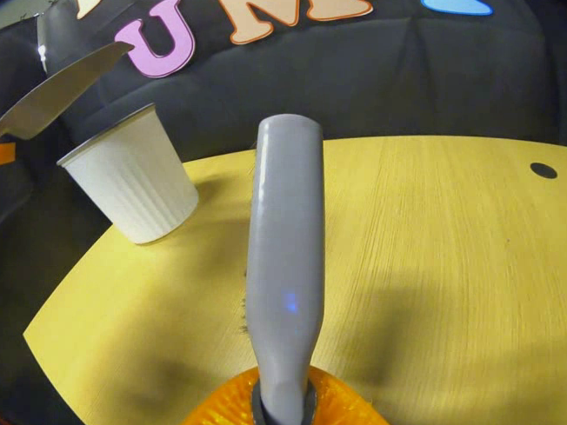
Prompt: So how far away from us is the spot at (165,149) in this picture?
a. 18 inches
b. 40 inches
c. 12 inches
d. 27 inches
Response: c

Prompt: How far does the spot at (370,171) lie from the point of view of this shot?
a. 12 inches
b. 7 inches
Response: a

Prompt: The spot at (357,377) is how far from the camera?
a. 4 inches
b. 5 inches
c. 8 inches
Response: b

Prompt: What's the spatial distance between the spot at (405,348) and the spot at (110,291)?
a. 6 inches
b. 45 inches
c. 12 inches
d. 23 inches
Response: c

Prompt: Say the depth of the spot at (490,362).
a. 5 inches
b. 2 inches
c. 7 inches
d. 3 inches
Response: a

